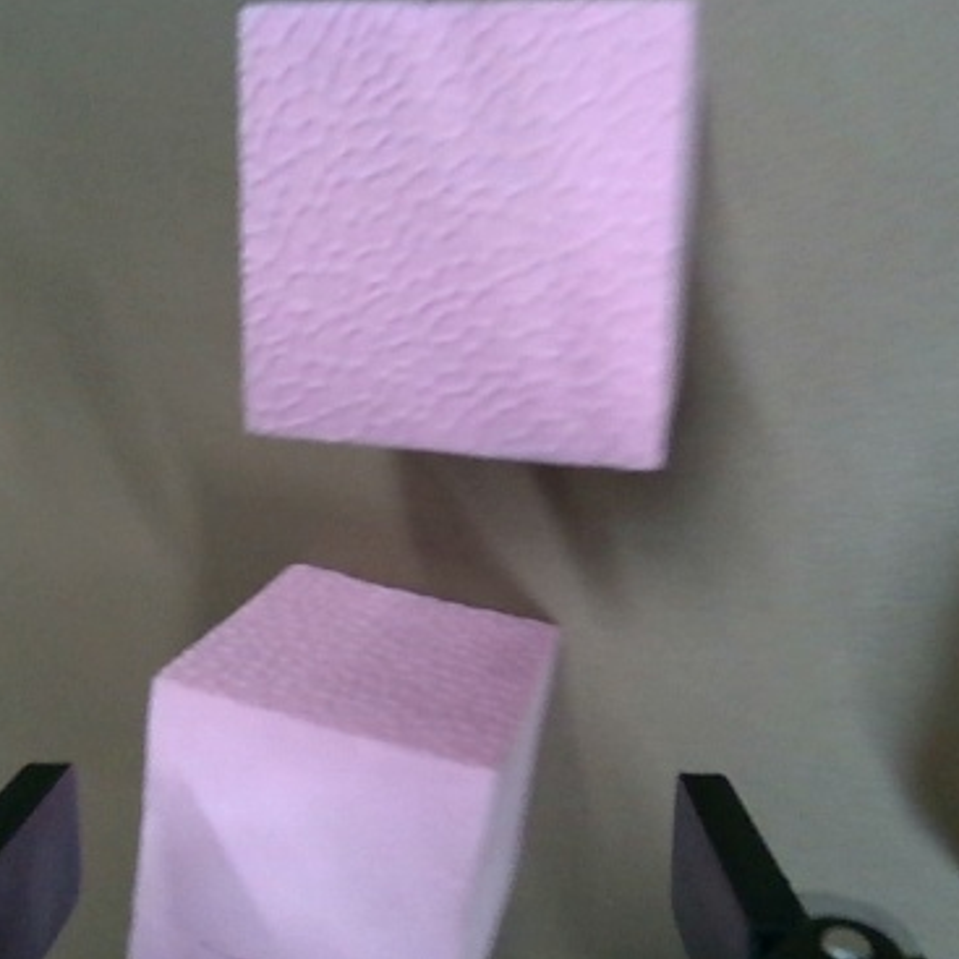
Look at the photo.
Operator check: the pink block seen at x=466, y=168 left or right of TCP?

Right.

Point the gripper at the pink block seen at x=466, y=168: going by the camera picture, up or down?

Up.

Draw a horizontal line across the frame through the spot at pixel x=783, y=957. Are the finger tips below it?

No.

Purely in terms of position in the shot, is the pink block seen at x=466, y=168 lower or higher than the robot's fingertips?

Higher.

